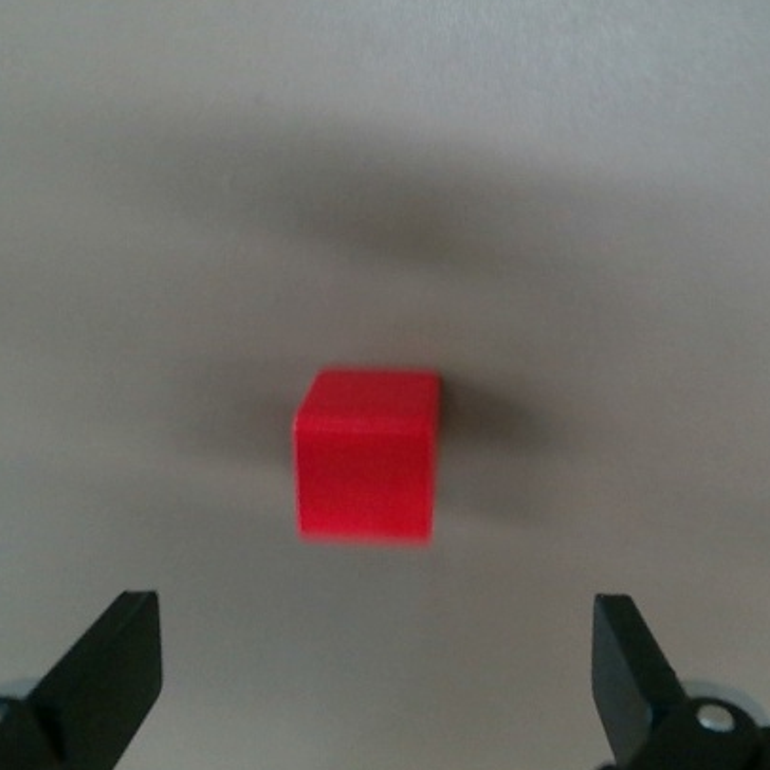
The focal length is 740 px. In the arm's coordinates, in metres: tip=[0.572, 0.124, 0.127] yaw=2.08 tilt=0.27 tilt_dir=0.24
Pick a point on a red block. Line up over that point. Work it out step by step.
Red block: at (366, 423)
Going straight down, the gripper lands at: (412, 429)
Offset right in the image: about -0.016 m
Offset up in the image: about 0.002 m
Image right, in the arm's axes = (cos(yaw), sin(yaw)) = (cos(2.08), sin(2.08)) = (-0.487, 0.873)
Image up, in the arm's axes = (-sin(yaw), cos(yaw)) = (-0.873, -0.487)
Move = offset right * image right + offset up * image up = -0.016 * (-0.487, 0.873) + 0.002 * (-0.873, -0.487) = (0.006, -0.015) m
New position = tip + move = (0.572, 0.124) + (0.006, -0.015) = (0.578, 0.109) m
Distance to move = sqrt(0.006^2 + (-0.015)^2) = 0.016 m
Lined up already (within 0.02 m)? 0.016 < 0.02, so yes
